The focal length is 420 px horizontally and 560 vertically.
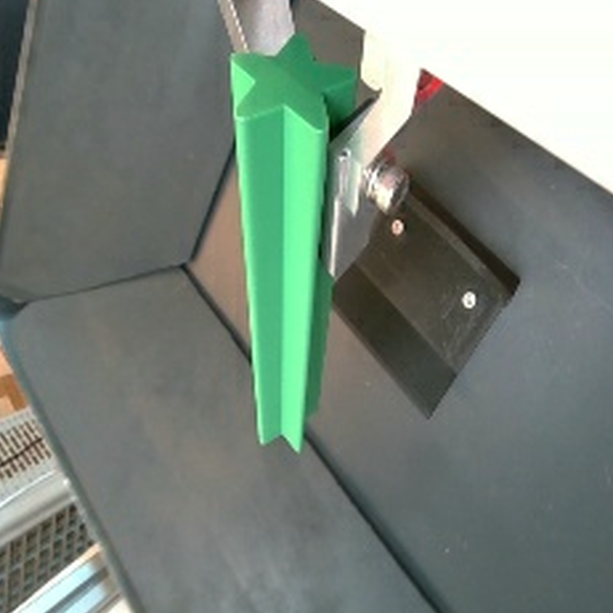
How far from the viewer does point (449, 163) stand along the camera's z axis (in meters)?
0.347

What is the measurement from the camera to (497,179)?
0.330 meters

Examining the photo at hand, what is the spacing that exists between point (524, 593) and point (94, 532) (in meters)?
0.409

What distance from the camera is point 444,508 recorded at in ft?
1.262

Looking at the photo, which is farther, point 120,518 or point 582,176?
point 120,518

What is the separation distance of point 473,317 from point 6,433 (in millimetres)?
1339

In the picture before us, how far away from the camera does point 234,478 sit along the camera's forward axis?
1.411ft

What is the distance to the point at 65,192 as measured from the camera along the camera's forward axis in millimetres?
447

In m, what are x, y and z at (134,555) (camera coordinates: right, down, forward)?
(-0.171, 0.186, 0.406)

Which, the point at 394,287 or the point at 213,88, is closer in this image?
the point at 394,287

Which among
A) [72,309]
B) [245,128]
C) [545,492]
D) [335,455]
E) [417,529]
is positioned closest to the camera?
[245,128]

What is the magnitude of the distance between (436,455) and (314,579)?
5.79 inches

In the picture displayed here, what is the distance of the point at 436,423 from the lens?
37.9cm

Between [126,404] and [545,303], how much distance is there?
1.366ft

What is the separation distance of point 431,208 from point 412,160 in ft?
0.196

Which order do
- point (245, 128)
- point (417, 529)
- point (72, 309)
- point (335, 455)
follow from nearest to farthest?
point (245, 128), point (417, 529), point (335, 455), point (72, 309)

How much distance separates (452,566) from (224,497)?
22.4 cm

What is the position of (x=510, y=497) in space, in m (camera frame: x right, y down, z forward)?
(0.172, 0.121, 0.354)

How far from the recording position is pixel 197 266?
504mm

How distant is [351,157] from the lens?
4.33 inches

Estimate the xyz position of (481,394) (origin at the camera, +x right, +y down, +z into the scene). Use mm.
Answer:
(148, 56, 356)

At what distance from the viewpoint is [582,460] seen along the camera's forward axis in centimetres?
32.5
